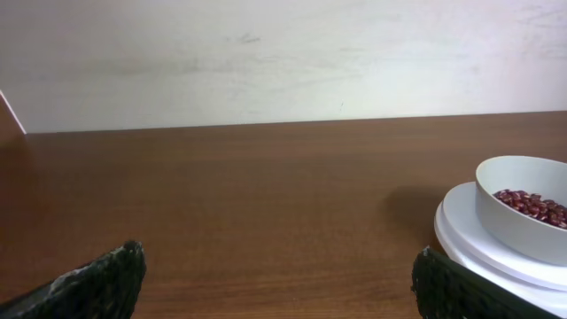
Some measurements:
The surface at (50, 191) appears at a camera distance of 17.2 inches.
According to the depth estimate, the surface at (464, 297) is 2.8 inches from the camera.
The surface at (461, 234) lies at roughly 11.1 inches from the camera.
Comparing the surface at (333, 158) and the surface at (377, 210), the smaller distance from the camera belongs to the surface at (377, 210).
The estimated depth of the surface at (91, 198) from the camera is 16.5 inches.
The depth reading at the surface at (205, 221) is 14.4 inches.
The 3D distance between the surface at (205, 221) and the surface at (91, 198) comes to 7.5 inches.
